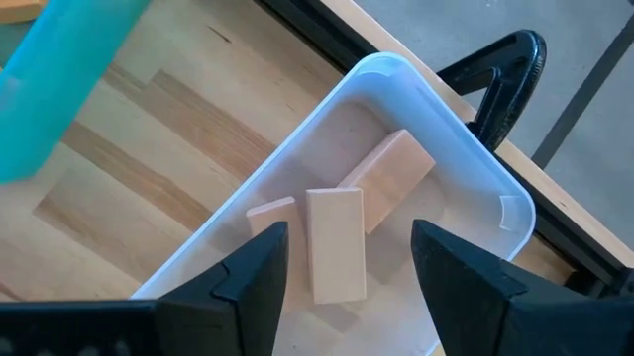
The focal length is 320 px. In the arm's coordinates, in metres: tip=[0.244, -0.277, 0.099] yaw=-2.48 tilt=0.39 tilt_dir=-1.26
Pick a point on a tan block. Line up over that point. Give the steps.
Tan block: pixel (335, 204)
Going straight down, the gripper lands at: (325, 213)
Error right in the image ≈ 0.005 m
Error up in the image ≈ 0.005 m
Image right, in the arm's axes = (cos(yaw), sin(yaw)) = (cos(-2.48), sin(-2.48)) = (-0.789, -0.614)
Image up, in the arm's axes = (-sin(yaw), cos(yaw)) = (0.614, -0.789)
Move = error right × image right + error up × image up = 0.005 × (-0.789, -0.614) + 0.005 × (0.614, -0.789) = (-0.001, -0.007) m
Target = tip + move = (0.244, -0.277) + (-0.001, -0.007) = (0.243, -0.284) m
Distance to move = √((-0.001)² + (-0.007)²) = 0.007 m
Lined up before moving (within 0.02 m)? 0.007 < 0.02, so yes
